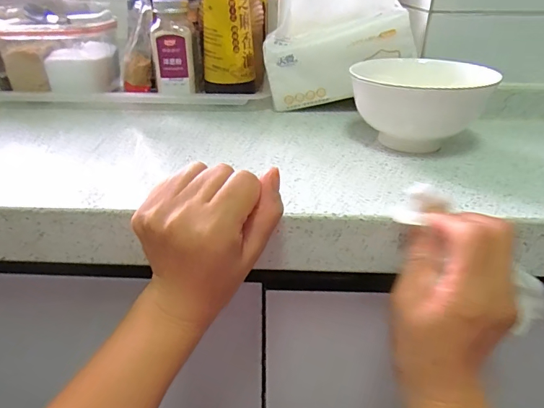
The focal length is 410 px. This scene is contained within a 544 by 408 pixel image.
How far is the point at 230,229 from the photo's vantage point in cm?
23.9

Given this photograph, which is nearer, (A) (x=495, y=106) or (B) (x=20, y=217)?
(B) (x=20, y=217)

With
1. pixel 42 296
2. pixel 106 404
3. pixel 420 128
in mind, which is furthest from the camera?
pixel 42 296

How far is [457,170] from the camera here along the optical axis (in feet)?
1.161

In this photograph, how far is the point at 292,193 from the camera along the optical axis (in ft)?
1.031

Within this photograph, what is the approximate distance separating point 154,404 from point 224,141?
0.246 metres

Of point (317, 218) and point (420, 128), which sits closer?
point (317, 218)

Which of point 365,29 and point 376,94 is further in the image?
point 365,29

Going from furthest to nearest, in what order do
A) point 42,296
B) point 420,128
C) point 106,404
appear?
point 42,296
point 420,128
point 106,404

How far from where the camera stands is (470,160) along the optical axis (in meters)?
0.373

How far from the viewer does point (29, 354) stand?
2.118 ft

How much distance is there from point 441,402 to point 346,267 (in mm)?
104

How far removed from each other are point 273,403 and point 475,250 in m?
0.298

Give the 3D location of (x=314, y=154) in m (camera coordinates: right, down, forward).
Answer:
(0.040, -0.046, 0.386)

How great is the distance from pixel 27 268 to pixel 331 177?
261 mm

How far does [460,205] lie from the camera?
29.9 cm

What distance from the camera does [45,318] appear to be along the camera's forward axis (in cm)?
64.7

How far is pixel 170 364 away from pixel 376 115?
0.907 ft

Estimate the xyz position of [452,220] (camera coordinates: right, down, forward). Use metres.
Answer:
(0.111, 0.010, 0.259)

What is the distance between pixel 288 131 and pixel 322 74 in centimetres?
8.5

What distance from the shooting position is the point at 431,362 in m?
0.256

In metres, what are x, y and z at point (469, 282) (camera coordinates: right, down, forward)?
(0.113, 0.045, 0.240)

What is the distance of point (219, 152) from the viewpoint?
39.1cm
